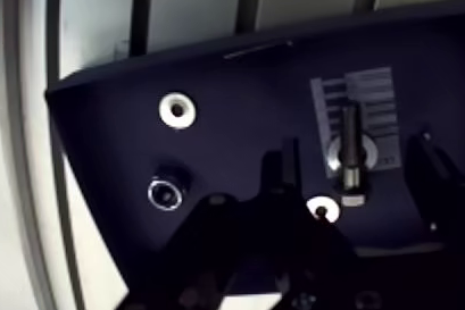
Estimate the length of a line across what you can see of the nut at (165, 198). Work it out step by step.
Physical span ≈ 1.5 cm
Edges: (165, 179), (165, 210)
Apparent span = 210 − 179 = 31 px
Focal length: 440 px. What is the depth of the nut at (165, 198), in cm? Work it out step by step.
Depth = focal length × physical span / apparent span = 440 × 1.5 / 31 = 21.3 cm
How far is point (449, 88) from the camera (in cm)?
18.6
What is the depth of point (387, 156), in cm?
20.0
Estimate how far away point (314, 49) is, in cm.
18.5
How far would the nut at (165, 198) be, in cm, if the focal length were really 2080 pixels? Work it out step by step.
Depth = focal length × physical span / apparent span = 2080 × 1.5 / 31 = 100.6 cm
